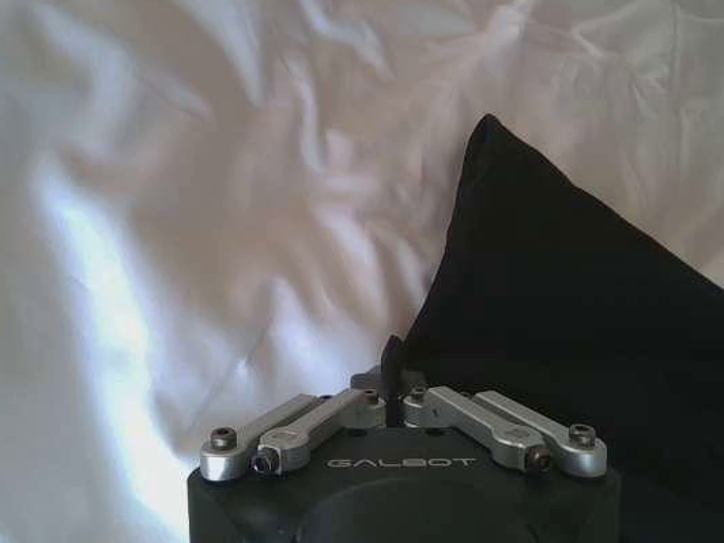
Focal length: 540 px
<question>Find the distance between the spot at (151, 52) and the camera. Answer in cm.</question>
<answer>23.8 cm</answer>
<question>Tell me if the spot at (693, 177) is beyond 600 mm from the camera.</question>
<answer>nope</answer>
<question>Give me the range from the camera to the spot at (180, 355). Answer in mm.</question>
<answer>205 mm</answer>
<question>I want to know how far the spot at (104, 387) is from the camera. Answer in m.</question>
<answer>0.190 m</answer>
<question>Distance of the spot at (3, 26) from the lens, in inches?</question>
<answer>7.7 in</answer>
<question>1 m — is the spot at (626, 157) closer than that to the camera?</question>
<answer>yep</answer>
